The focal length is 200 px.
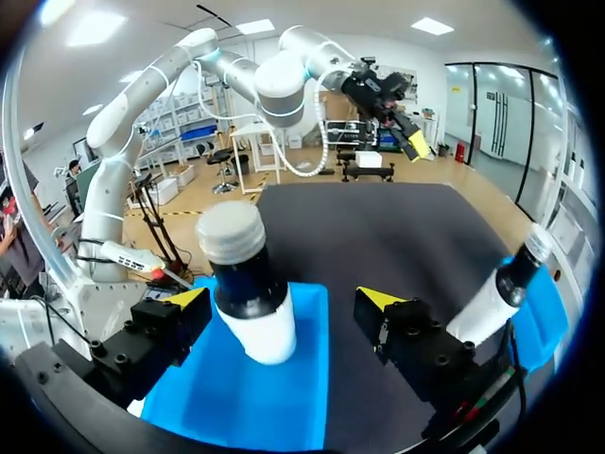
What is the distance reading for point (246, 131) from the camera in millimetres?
1969

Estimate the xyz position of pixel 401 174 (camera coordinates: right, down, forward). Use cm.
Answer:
(154.0, -66.3, 246.0)

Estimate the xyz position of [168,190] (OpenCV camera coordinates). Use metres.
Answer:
(-1.623, -0.410, 2.266)

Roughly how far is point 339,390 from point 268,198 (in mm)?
479

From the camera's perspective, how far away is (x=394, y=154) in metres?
3.17

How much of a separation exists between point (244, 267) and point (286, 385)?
175 millimetres

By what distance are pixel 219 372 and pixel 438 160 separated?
4.18m

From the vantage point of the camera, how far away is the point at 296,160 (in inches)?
123.14

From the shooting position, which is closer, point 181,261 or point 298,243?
point 298,243

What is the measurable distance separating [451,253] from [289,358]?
1.210 ft

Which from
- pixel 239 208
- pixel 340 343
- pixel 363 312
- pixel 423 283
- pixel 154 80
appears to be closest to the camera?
pixel 363 312

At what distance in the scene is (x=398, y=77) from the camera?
0.24 meters

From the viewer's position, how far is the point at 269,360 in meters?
0.18

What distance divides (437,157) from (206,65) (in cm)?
419.3

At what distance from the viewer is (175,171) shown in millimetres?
2670

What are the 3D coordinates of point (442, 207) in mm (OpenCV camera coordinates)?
(432, -40, 452)

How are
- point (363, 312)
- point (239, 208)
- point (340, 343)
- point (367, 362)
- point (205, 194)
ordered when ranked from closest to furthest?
point (363, 312) → point (239, 208) → point (367, 362) → point (340, 343) → point (205, 194)

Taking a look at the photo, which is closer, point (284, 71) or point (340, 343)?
point (340, 343)

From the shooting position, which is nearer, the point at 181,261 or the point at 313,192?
the point at 313,192

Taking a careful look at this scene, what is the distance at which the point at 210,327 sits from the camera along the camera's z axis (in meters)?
0.24

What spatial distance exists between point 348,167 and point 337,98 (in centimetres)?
194.3

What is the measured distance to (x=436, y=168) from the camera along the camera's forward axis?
8.537 feet

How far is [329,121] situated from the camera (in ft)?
10.59
